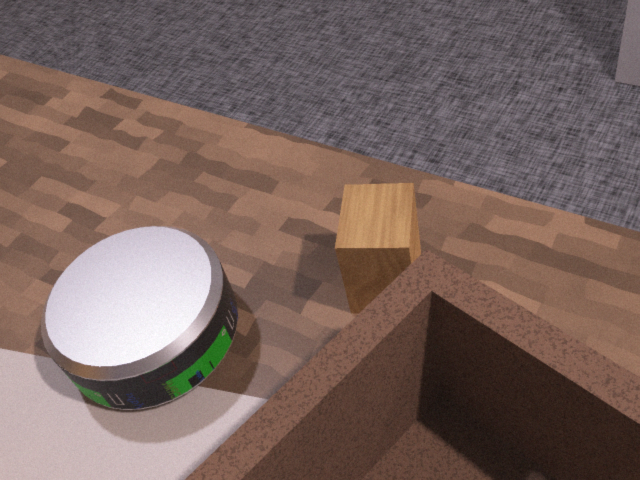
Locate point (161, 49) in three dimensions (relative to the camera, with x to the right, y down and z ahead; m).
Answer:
(-0.417, -0.501, 1.854)

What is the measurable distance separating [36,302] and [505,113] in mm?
1248

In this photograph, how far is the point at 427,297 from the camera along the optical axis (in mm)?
239

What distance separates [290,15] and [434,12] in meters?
0.377

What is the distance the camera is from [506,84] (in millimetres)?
1519

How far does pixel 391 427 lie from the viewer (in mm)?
271

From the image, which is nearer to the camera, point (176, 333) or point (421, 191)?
point (176, 333)

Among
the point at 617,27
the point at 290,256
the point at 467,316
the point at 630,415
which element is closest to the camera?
the point at 630,415

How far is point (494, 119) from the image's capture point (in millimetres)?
1454

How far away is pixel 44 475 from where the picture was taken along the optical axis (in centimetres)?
30.3

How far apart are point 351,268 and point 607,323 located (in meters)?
0.113

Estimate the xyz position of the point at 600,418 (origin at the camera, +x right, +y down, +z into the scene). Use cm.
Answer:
(8.4, 5.3, 21.1)

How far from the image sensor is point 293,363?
318mm

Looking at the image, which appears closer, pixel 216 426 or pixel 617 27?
pixel 216 426

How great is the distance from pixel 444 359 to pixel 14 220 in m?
0.277

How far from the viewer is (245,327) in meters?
0.336

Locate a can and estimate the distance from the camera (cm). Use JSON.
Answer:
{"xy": [141, 317], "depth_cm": 30.5}

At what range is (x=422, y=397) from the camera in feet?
0.917
